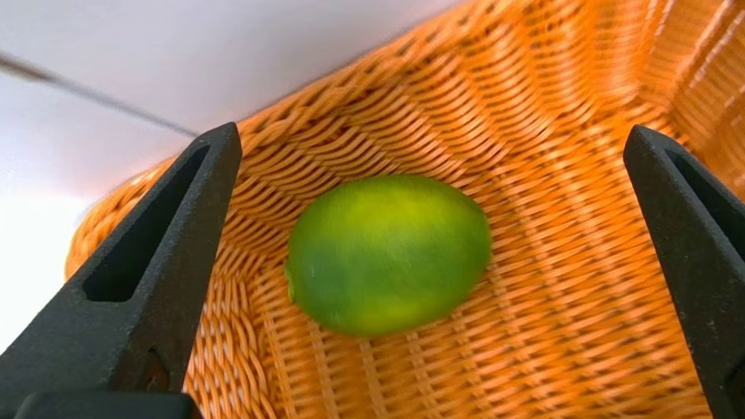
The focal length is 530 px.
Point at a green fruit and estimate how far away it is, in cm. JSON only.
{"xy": [389, 238], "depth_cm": 20.0}
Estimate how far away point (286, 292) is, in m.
0.279
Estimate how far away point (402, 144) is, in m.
0.236
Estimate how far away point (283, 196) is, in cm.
24.8
